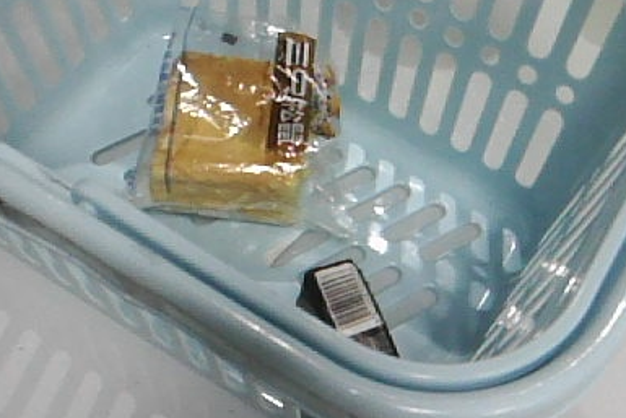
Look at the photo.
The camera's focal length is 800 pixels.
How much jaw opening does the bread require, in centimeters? 8.4 cm
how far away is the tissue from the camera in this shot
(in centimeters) 34.1 cm
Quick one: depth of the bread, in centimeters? 39.3 cm
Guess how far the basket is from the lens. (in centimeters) 19.6 cm
